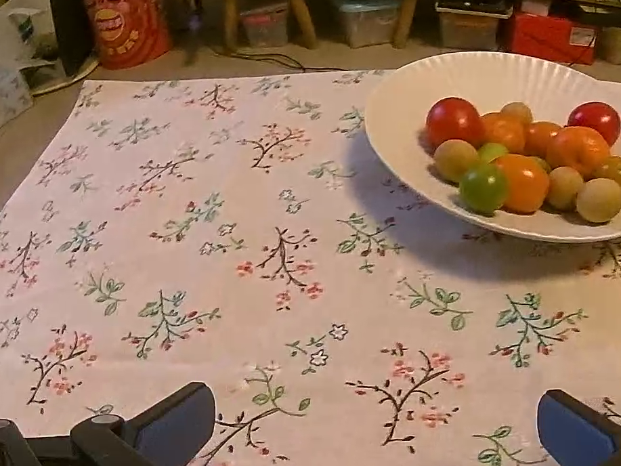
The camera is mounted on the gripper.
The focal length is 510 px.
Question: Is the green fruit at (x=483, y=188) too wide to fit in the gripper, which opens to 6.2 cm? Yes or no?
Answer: no

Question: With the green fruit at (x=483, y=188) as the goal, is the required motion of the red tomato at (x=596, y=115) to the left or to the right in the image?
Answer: left

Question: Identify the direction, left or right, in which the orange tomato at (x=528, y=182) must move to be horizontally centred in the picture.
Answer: left

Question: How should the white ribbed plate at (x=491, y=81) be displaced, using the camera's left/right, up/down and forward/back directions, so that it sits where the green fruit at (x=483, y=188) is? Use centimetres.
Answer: 3.4 cm left, 10.5 cm down, 11.1 cm back

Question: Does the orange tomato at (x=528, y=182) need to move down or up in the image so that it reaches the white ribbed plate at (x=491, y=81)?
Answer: up

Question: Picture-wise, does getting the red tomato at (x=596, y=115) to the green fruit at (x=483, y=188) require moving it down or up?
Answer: down

